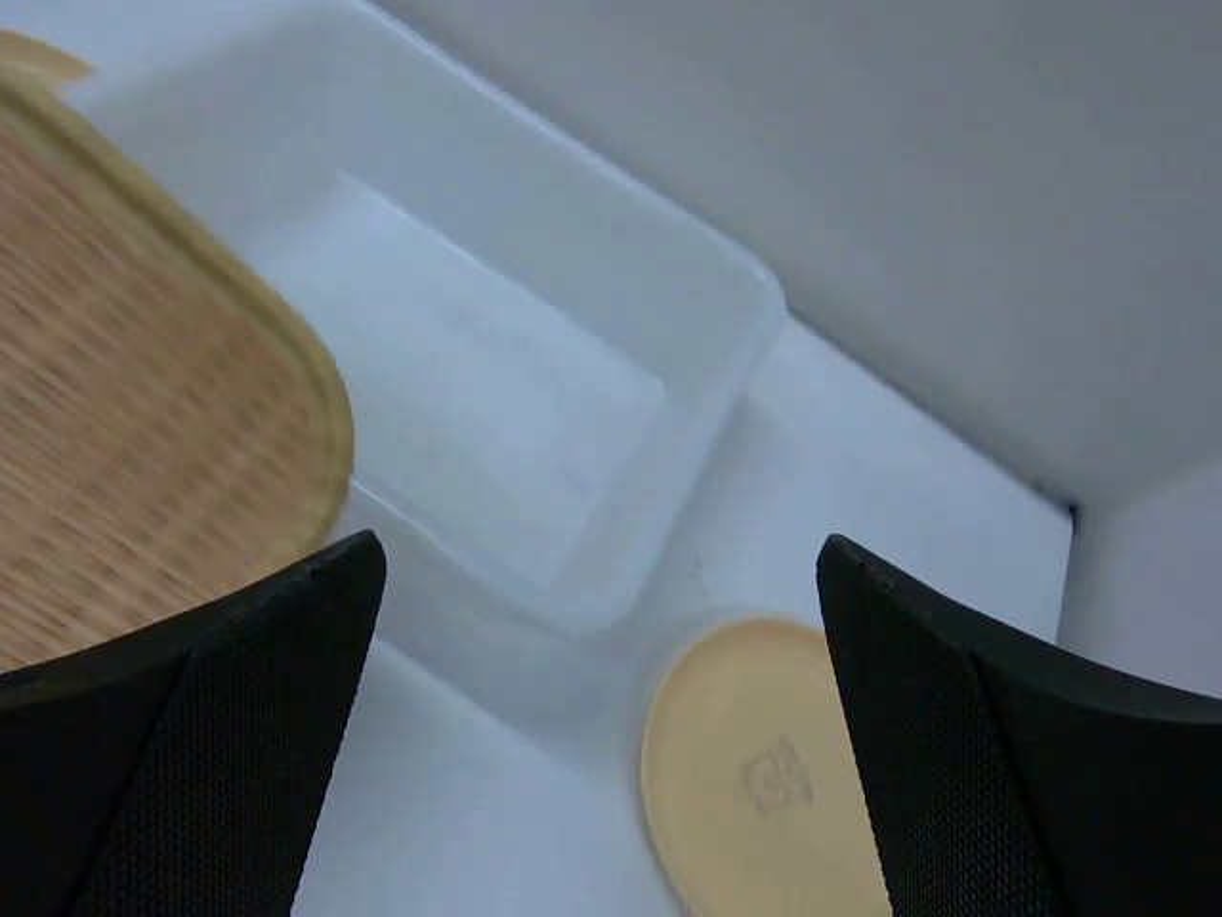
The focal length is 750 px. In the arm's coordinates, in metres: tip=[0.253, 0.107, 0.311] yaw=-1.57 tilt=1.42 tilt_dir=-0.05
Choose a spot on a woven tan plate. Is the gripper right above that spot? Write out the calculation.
Woven tan plate: at (757, 816)
Where the gripper would land: (429, 770)
Error right in the image: about 0.196 m
Error up in the image: about -0.015 m
Image right, in the arm's axes = (cos(yaw), sin(yaw)) = (cos(-1.57), sin(-1.57)) = (0.001, -1.000)
Image up, in the arm's axes = (-sin(yaw), cos(yaw)) = (1.000, 0.001)
Move = error right * image right + error up * image up = 0.196 * (0.001, -1.000) + (-0.015) * (1.000, 0.001) = (-0.015, -0.196) m
Target = tip + move = (0.253, 0.107) + (-0.015, -0.196) = (0.238, -0.089) m
Length of the move = sqrt((-0.015)^2 + (-0.196)^2) = 0.197 m
Lined up (within 0.02 m)? 0.197 >= 0.02, so no
